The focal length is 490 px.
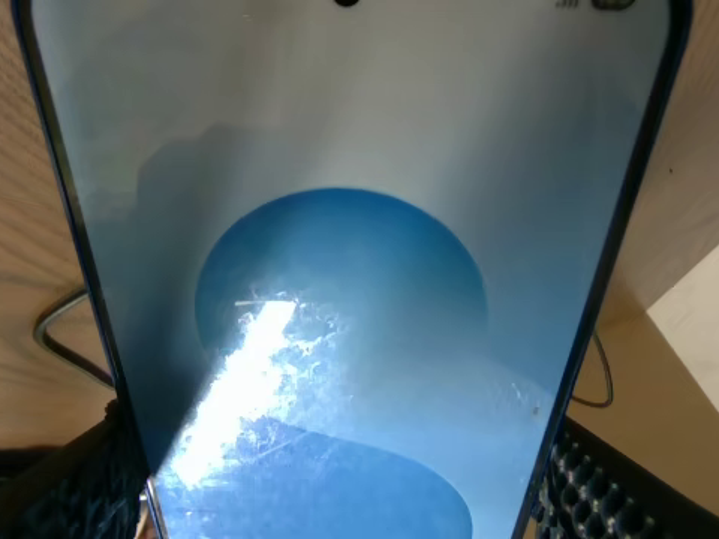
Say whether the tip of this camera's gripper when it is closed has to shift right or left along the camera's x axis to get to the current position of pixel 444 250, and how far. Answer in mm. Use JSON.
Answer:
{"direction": "right", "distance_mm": 18}

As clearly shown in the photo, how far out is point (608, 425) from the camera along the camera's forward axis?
860 mm

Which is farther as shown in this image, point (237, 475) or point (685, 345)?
point (685, 345)

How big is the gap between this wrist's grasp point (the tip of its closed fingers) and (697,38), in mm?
247

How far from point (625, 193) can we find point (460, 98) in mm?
30

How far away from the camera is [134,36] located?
66mm

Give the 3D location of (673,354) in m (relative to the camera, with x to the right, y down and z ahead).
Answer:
(0.556, 0.150, 0.877)

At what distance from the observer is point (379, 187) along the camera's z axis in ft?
0.244

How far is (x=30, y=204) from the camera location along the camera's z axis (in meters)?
0.168

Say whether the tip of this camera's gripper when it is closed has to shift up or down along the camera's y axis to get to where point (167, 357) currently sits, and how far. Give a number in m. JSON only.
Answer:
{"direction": "up", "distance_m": 0.018}

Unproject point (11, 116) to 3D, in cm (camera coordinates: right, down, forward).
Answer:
(-10.2, -4.5, 13.7)

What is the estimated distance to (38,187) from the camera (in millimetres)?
164

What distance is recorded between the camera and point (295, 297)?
82 millimetres

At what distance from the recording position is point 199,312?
0.083 m

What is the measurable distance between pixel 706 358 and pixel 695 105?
2.209 ft

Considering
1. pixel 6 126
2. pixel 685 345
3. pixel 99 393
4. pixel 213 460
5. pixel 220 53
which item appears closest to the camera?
pixel 220 53

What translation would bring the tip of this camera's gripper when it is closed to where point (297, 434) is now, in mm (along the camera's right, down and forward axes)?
(-8, -2, -2)

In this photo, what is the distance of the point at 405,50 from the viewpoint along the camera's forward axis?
6.7 centimetres

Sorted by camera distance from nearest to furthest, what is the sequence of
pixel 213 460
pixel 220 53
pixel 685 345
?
pixel 220 53
pixel 213 460
pixel 685 345

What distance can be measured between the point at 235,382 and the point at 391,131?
0.052m

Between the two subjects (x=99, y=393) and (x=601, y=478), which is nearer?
(x=601, y=478)

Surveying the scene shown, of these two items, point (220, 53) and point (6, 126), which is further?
point (6, 126)

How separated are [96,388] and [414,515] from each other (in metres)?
0.301

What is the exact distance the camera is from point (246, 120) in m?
0.070

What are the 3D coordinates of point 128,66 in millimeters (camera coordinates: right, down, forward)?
(-33, -29, 67)

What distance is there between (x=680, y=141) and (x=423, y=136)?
0.322 metres

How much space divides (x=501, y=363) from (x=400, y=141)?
0.140ft
